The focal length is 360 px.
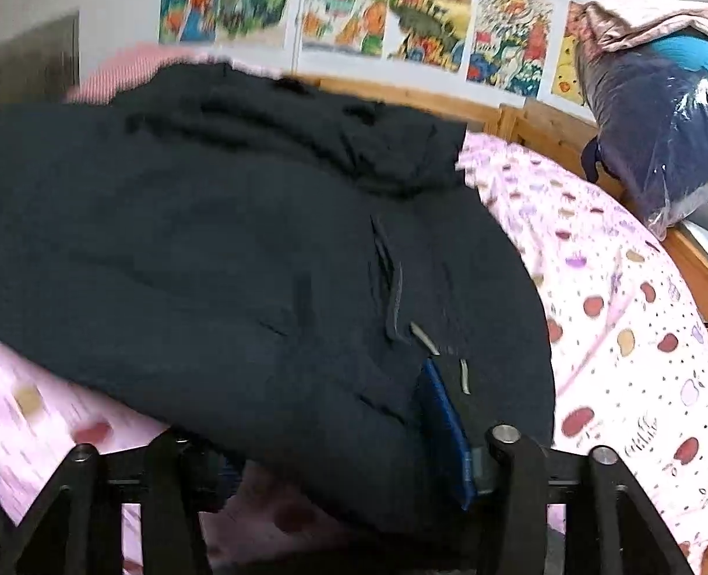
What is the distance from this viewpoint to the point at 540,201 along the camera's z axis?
358 mm

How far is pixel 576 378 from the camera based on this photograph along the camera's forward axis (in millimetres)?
173

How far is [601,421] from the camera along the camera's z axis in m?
0.156

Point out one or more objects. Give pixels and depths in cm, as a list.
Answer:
- pink fruit-print bed (630,316): 19.1 cm

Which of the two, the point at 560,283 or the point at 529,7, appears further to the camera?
the point at 529,7

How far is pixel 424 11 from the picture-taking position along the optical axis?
2.807 ft

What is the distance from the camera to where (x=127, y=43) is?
0.938m

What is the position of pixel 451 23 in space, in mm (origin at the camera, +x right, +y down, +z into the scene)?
(317, -823, 869)

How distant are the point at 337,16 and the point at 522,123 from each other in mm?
672

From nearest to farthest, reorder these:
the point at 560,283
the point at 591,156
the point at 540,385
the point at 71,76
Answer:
the point at 540,385 → the point at 560,283 → the point at 591,156 → the point at 71,76

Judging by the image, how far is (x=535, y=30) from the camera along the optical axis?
0.828 m

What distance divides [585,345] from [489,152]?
1.352 feet

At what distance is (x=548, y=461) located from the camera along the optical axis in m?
0.071

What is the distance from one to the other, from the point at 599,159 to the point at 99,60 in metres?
1.707

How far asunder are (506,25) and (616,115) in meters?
0.759

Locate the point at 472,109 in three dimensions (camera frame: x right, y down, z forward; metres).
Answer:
(0.379, -0.559, 0.989)

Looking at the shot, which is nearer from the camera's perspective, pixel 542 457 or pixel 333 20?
pixel 542 457

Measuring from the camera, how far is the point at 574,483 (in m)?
0.064
